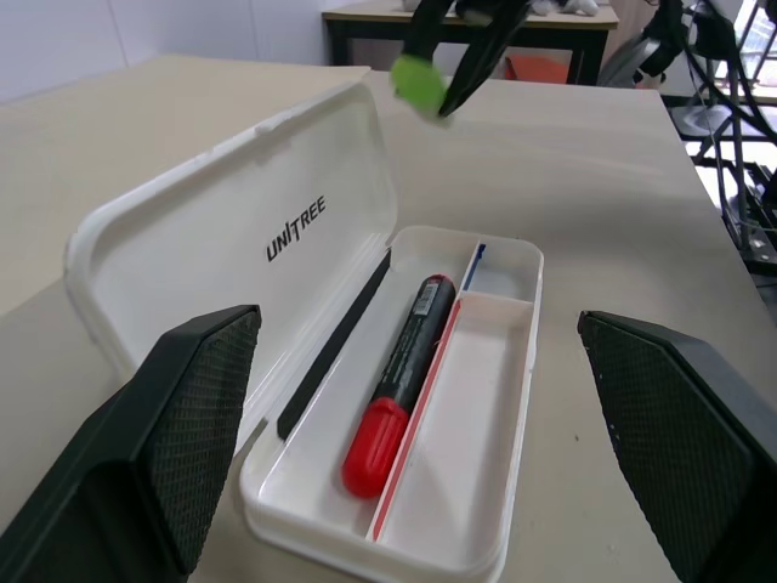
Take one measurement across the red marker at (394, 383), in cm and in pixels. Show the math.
Real span ≈ 1.7 cm
Edges: (381, 378), (419, 393)
Span in the image = √((419 - 381)² + (393 - 378)²) = 41 px
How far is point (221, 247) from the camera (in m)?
0.170
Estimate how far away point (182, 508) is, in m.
0.066
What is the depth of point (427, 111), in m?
0.262
